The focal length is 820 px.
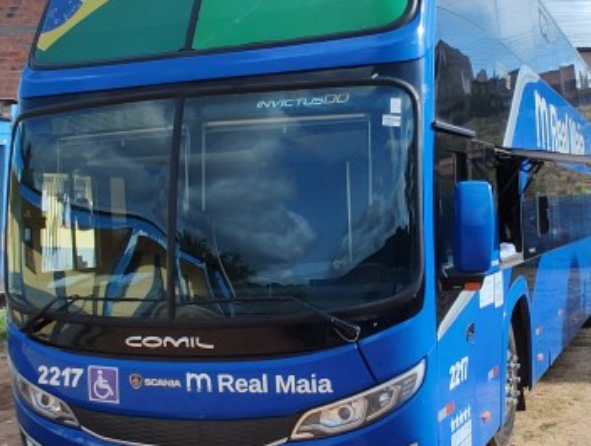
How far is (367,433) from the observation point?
3856 millimetres

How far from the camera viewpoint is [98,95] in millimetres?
4499

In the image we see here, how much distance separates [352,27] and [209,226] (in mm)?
1231

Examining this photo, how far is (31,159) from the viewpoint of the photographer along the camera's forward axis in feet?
15.2

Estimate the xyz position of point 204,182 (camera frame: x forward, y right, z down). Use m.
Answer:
(4.16, -0.46, -0.21)

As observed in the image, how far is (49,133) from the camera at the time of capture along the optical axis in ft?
15.1

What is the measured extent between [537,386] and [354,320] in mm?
5194

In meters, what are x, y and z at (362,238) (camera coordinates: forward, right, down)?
(3.95, 0.32, 0.07)

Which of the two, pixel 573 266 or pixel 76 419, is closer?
pixel 76 419

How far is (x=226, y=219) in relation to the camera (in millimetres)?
4115

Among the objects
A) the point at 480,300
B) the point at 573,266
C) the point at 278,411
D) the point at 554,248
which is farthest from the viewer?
the point at 573,266

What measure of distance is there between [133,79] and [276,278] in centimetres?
136

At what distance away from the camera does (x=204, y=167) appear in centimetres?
417

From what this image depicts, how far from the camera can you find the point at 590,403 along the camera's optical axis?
7614mm

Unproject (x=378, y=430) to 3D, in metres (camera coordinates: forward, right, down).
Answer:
(3.86, 0.38, 0.97)

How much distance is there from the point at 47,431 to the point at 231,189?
1.67 m

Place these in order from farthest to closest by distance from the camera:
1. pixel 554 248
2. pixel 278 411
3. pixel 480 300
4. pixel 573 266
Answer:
pixel 573 266 > pixel 554 248 > pixel 480 300 > pixel 278 411

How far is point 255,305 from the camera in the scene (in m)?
3.96

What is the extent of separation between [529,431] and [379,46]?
3933mm

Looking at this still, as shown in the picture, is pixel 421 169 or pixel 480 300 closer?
pixel 421 169

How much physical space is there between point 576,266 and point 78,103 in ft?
21.5

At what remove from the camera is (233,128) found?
416 centimetres

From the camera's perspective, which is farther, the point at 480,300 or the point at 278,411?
the point at 480,300
